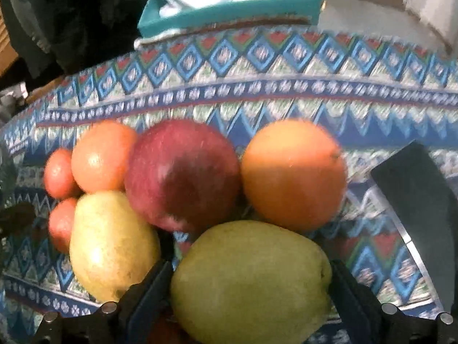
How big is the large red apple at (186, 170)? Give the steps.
Physical size ≈ 6.3 cm
Edge pixels: (170, 231), (199, 122)
Apparent size = √((199 - 170)² + (231 - 122)²) = 113 px
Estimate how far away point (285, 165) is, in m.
0.109
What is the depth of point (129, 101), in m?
0.196
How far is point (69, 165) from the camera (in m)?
0.140
